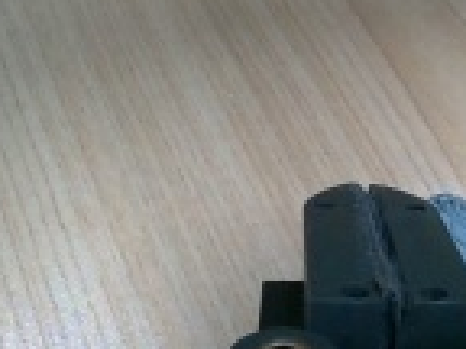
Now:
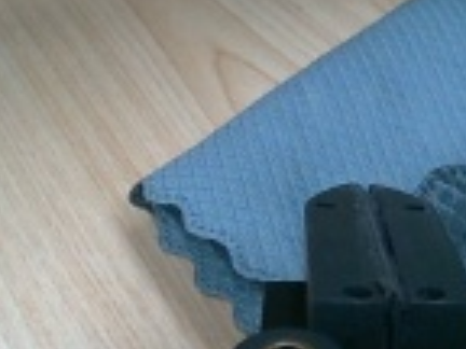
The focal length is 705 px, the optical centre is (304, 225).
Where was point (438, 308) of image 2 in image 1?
on the gripper
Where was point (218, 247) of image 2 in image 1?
out of view
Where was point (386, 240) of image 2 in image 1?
on the gripper
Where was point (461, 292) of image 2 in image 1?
on the gripper
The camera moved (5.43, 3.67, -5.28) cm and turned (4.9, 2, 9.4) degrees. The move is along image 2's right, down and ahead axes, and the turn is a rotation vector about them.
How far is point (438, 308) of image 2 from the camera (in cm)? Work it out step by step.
Match in image 1: it moves with the camera, so can't triangulate
Depth ≈ 7.9 cm
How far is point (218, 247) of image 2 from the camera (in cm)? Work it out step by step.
Match in image 1: out of view, so can't triangulate
Depth ≈ 13.4 cm
